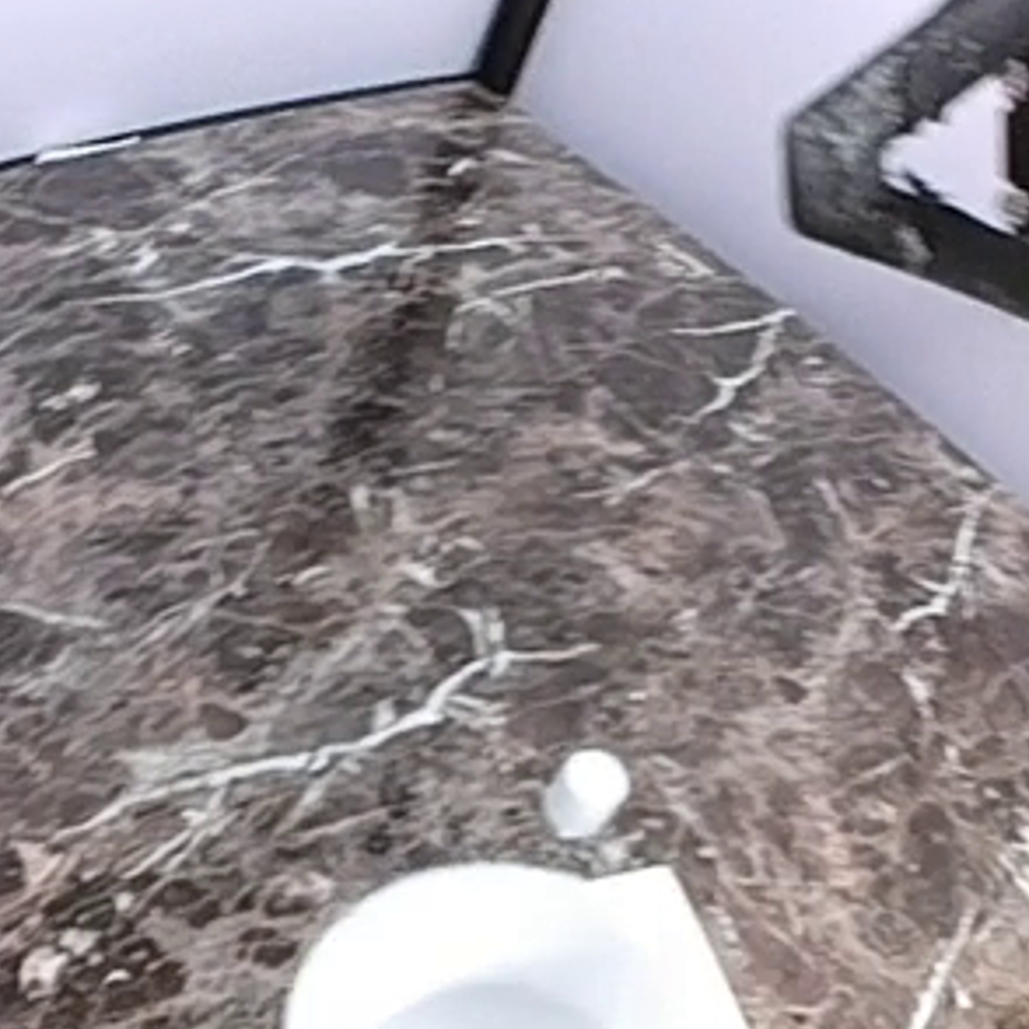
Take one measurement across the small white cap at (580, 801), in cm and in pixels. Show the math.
True span ≈ 3.4 cm
Opposite edges: (557, 835), (612, 758)
Apparent span = sqrt((612 - 557)^2 + (835 - 758)^2) = 95 px
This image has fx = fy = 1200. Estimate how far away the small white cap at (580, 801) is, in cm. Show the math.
Depth = focal length * true span / apparent span = 1200 * 3.4 / 95 = 42.9 cm
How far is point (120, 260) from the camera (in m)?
0.563
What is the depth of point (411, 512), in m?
0.508
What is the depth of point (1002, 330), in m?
0.735
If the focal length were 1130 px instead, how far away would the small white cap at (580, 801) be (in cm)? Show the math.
Depth = focal length * true span / apparent span = 1130 * 3.4 / 95 = 40.4 cm
